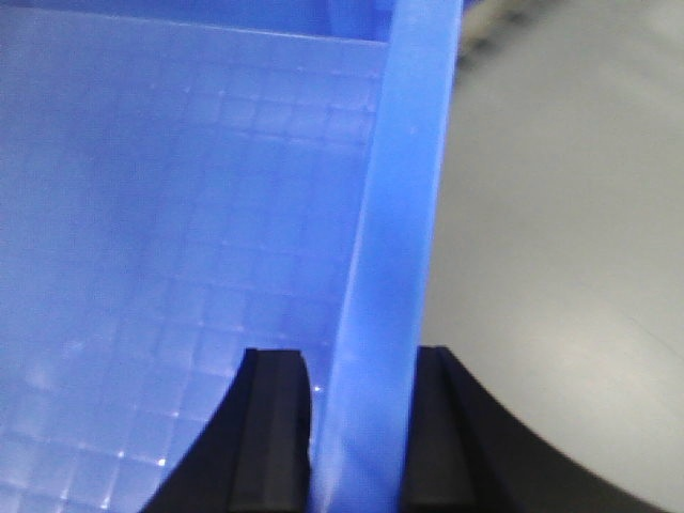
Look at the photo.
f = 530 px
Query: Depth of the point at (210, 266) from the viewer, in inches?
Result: roughly 9.9 in
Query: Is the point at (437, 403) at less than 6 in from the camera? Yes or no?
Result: yes
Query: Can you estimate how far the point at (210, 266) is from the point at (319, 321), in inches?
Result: roughly 2.6 in
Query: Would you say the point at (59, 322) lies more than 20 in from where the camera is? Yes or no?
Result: no
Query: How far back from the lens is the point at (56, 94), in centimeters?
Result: roughly 31.8 cm
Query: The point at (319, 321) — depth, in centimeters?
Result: roughly 28.0 cm
